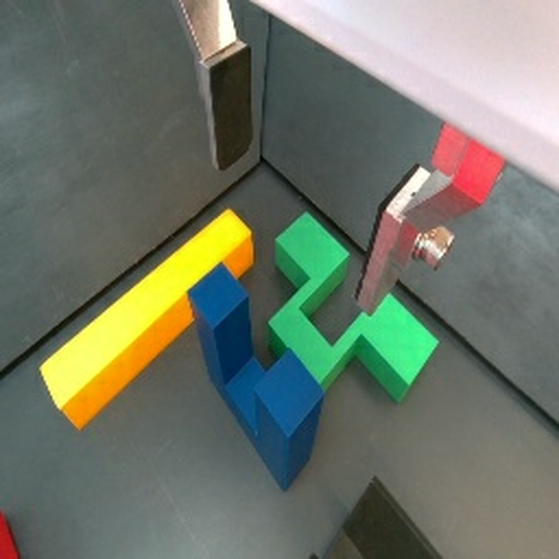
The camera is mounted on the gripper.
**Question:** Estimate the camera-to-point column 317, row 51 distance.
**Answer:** 336 millimetres.

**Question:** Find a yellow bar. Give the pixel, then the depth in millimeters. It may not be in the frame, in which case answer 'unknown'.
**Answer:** column 143, row 317, 294 millimetres

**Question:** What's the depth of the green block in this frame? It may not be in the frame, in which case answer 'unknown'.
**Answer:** 295 millimetres.

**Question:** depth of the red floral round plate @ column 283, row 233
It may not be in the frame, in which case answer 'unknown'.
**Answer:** unknown

